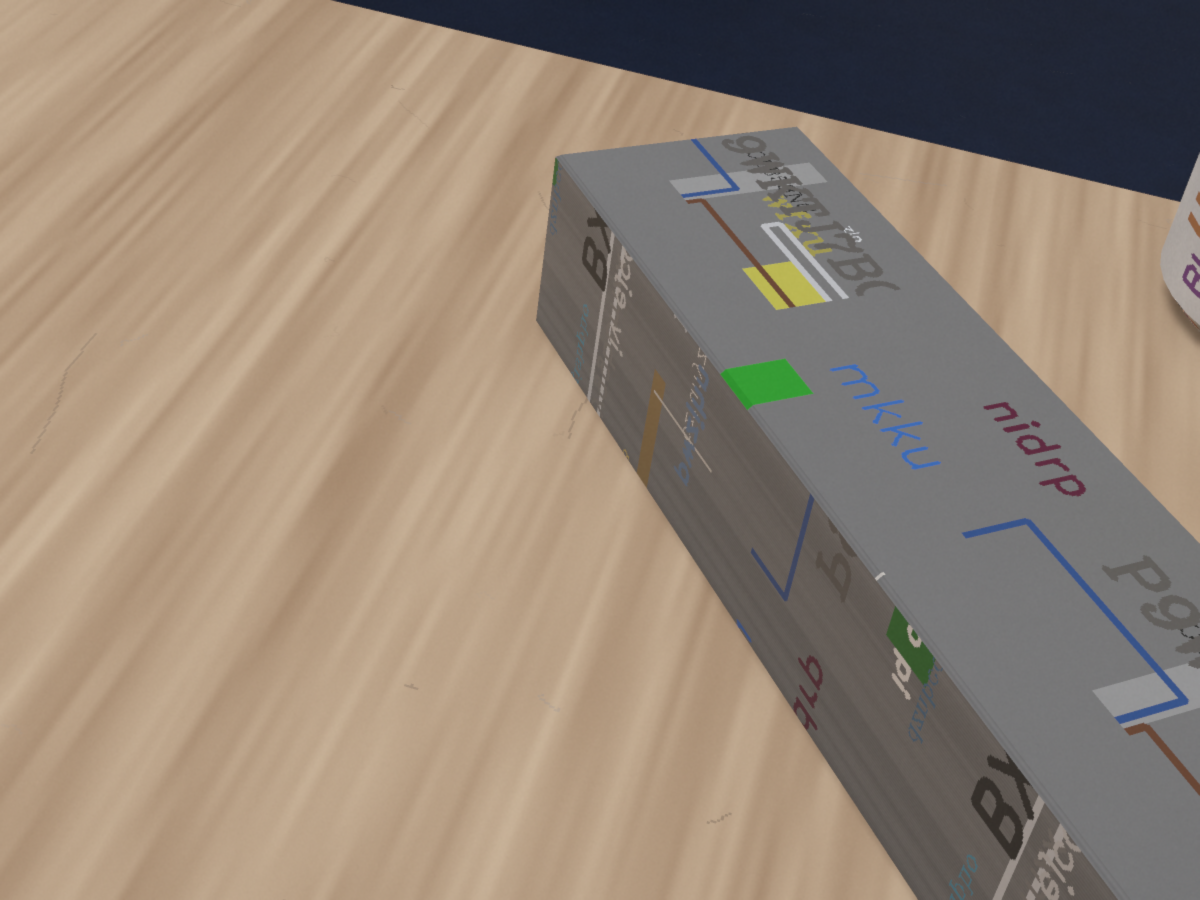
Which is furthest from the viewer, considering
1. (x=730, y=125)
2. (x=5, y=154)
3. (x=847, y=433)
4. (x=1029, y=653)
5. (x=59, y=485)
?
(x=730, y=125)

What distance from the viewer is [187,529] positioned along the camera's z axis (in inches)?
10.61

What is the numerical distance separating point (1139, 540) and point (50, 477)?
166mm

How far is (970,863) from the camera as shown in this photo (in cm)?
21.7

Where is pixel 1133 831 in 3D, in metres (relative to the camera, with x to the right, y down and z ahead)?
(0.061, 0.044, 0.198)

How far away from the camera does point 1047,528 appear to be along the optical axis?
237 millimetres

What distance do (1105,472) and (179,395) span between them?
0.500 feet

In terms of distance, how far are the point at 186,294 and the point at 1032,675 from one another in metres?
0.175

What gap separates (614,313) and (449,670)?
0.070m

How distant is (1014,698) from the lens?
0.212 meters

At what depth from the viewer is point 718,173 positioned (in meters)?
0.301

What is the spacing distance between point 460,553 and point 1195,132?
1.971 m

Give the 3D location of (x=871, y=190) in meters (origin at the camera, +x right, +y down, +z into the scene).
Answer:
(0.059, -0.057, 0.376)

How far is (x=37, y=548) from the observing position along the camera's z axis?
0.263 metres

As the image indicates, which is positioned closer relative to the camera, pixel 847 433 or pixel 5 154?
pixel 847 433

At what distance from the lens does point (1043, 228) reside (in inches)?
14.66

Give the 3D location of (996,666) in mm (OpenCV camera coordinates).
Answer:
(50, 27, 215)

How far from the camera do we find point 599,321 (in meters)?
0.295

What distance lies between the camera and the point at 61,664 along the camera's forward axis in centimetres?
24.5

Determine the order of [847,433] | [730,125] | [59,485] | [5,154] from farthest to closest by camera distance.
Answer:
[730,125] → [5,154] → [59,485] → [847,433]

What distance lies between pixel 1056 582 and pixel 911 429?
0.111ft

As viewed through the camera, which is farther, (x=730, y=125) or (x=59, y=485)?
(x=730, y=125)
